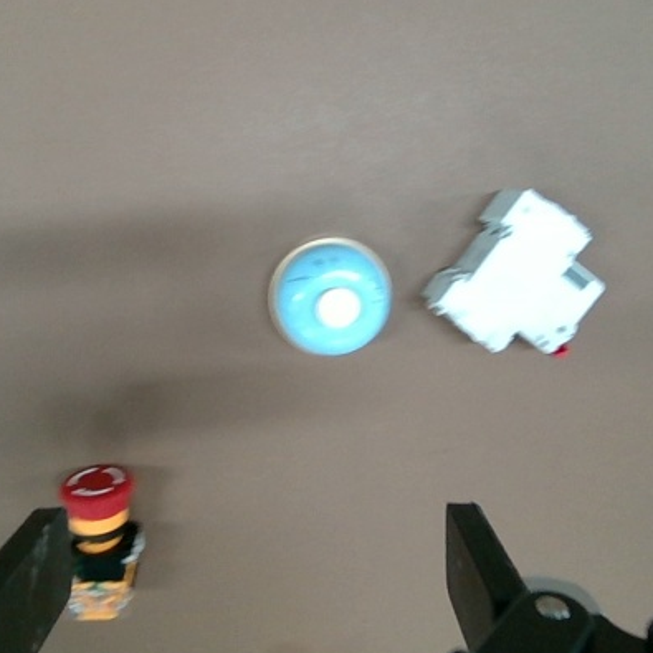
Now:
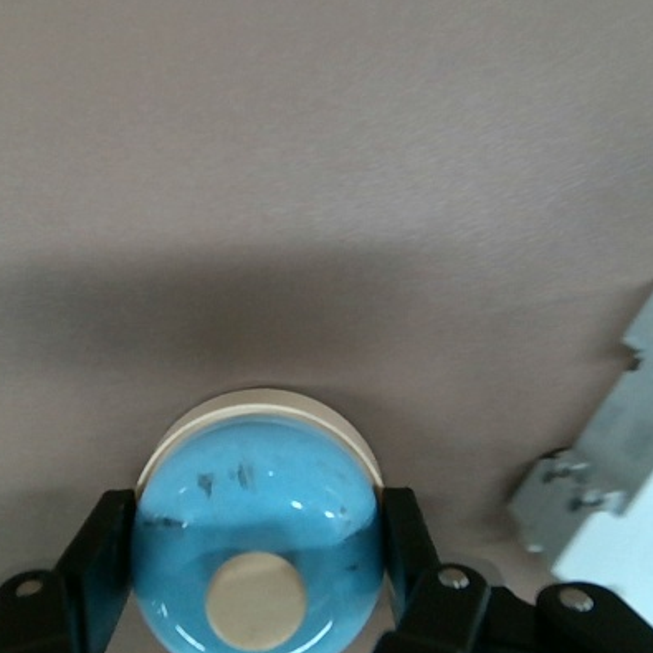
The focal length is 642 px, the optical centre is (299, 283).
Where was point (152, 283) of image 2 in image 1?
[263, 176]
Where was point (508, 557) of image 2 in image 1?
[421, 314]
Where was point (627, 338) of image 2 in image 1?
[481, 217]
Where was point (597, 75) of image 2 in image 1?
[478, 93]
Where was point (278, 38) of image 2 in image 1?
[332, 62]
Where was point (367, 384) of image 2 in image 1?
[362, 231]
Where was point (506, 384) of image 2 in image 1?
[426, 235]
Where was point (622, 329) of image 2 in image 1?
[479, 213]
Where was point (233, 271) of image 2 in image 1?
[302, 174]
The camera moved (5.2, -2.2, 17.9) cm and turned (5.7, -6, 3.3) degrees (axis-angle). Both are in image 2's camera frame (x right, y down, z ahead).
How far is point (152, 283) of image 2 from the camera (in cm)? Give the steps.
Match in image 1: (263, 176)
Lens distortion: small
Corrected for the turn = (263, 176) rotated by (-5.7, 6, -3.3) degrees = (326, 241)
Disparity in x = 326 - 152 = 174 px
Pixels from centre = 326 - 299 = 27 px
Depth = (focal length × move right - pixels from centre × move ahead) / disparity = (642 × 5.2 - 27 × 17.9) / 174 = (3338.4 - 483.3) / 174 = 2855.1 / 174 = 16.4 cm
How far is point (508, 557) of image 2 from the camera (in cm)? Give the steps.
Match in image 1: (421, 314)
Lens distortion: small
Corrected for the turn = (421, 314) rotated by (-5.7, 6, -3.3) degrees = (497, 371)
Disparity in y = 371 - 557 = -186 px
Pixels from centre = 371 - 283 = 88 px
Depth = (focal length × move down - pixels from centre × move ahead) / disparity = (642 × (-2.2) - 88 × 17.9) / (-186) = (-1412.4 - 1575.2) / (-186) = -2987.6 / (-186) = 16.1 cm
